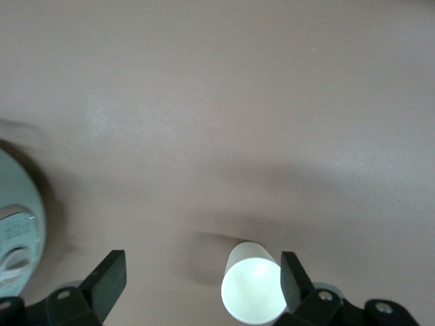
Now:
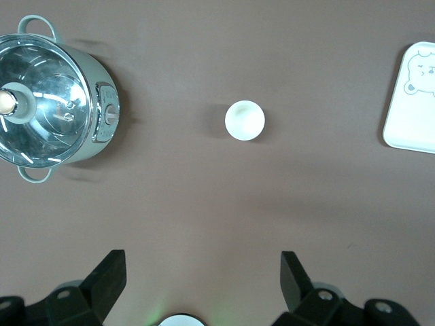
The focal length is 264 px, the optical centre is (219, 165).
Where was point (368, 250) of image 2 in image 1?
out of view
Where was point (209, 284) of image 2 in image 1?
out of view
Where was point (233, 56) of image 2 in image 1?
[238, 162]
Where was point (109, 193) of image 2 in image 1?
out of view
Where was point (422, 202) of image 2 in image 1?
out of view
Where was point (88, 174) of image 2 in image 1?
out of view
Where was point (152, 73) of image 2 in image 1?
[107, 178]
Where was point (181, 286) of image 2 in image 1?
out of view
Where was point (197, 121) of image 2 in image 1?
[175, 256]
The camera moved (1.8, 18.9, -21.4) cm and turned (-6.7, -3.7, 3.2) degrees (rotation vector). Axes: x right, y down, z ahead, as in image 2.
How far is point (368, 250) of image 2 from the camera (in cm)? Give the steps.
In image 1: out of view, so can't triangulate
Depth: about 63.4 cm
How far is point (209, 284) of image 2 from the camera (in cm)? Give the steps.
In image 1: out of view, so can't triangulate
Depth: about 67.4 cm
